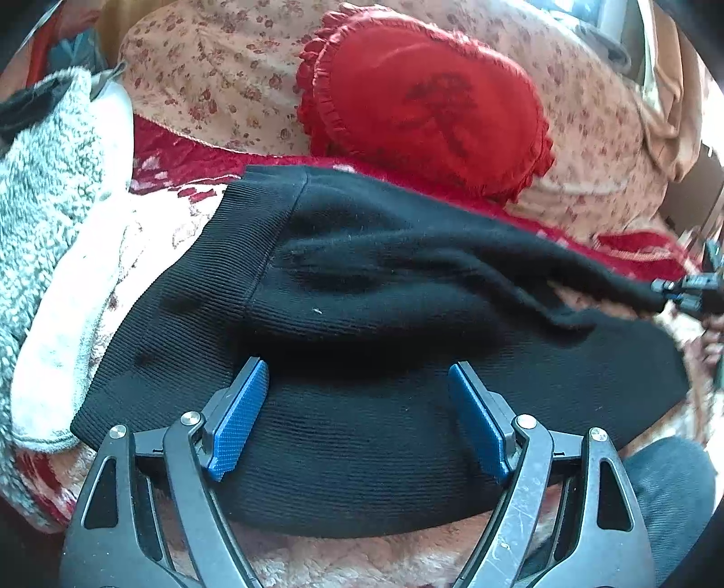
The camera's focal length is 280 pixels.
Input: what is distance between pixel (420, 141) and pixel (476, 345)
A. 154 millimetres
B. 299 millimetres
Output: B.
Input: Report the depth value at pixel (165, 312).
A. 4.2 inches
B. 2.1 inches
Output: A.
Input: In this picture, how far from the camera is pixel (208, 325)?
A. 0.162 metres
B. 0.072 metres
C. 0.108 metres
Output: C.
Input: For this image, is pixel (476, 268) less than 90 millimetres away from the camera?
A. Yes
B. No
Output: B.
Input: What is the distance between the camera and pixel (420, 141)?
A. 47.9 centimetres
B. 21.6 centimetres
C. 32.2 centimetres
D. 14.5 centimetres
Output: C.
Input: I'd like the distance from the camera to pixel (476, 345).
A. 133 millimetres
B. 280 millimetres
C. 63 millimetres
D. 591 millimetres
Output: A.
